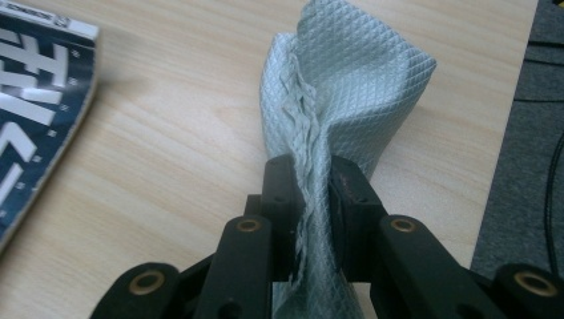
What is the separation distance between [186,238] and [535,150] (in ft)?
3.194

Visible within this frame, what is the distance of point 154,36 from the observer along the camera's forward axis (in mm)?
157

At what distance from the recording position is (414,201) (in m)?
0.129

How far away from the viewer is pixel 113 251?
12.9 cm

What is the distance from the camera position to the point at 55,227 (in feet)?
0.436

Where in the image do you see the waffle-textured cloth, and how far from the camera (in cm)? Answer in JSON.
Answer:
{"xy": [346, 85], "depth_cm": 9.4}

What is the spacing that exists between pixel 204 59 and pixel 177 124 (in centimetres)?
3.8

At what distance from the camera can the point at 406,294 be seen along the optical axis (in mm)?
52

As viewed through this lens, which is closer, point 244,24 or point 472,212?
point 472,212

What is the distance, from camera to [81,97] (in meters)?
0.141

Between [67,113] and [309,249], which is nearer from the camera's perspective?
[309,249]

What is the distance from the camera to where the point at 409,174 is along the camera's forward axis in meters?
0.132

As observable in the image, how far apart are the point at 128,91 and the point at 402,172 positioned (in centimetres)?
14.2

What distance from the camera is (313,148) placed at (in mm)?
90

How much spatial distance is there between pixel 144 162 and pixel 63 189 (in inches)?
1.60

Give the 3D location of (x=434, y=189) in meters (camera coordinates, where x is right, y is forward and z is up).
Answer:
(0.069, 0.130, -0.014)

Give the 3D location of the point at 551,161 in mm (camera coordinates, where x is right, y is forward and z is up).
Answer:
(717, 763, -6)

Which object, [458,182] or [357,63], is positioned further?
[458,182]
